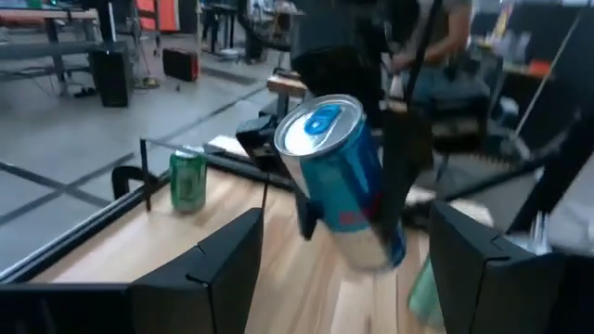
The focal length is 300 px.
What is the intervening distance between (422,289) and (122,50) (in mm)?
3525

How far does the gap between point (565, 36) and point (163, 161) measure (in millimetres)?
3864

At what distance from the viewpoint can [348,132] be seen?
0.16m

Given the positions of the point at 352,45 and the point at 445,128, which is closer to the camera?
the point at 352,45

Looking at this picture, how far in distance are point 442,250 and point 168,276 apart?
2.93 inches

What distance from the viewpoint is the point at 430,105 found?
0.652 ft

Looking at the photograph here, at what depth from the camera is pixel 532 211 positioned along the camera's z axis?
1.881ft

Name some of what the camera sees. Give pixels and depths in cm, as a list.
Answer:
- can (339, 176): 16.3 cm

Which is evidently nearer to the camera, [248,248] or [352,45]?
[248,248]

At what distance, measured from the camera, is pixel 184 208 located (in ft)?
1.88

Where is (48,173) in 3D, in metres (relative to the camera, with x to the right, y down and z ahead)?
(-1.654, 0.030, 1.966)

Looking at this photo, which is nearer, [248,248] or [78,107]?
[248,248]

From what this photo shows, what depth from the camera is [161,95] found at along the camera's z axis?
3595mm

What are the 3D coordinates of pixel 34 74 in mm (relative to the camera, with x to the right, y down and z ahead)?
(-2631, -945, 2964)

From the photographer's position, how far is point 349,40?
18.5cm

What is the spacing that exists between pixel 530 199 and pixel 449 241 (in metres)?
0.63

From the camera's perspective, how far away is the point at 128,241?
0.49m

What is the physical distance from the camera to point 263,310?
426 mm
